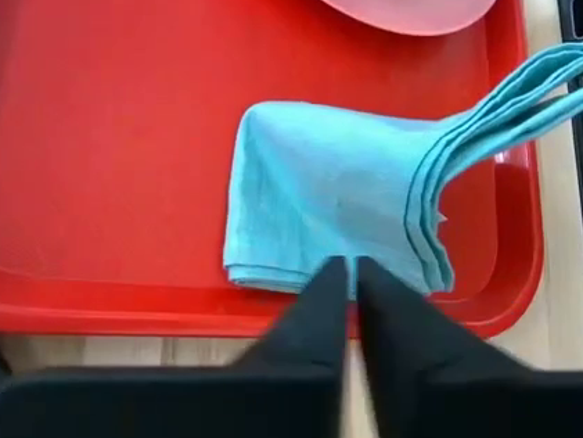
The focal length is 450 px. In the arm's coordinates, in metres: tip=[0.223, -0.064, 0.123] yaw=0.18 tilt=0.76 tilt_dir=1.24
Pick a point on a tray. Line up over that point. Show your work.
Tray: at (72, 64)
Spot straight below the gripper: (236, 307)
Offset right in the image ≈ -0.083 m
Offset up in the image ≈ 0.109 m
Image right, in the arm's axes = (cos(yaw), sin(yaw)) = (cos(0.18), sin(0.18)) = (0.984, 0.179)
Image up, in the arm's axes = (-sin(yaw), cos(yaw)) = (-0.179, 0.984)
Move = offset right * image right + offset up * image up = -0.083 * (0.984, 0.179) + 0.109 * (-0.179, 0.984) = (-0.101, 0.092) m
Goal = tip + move = (0.223, -0.064) + (-0.101, 0.092) = (0.122, 0.028) m
Distance to move = sqrt((-0.101)^2 + 0.092^2) = 0.137 m
Already lined up (within 0.02 m)? 0.137 >= 0.02, so no
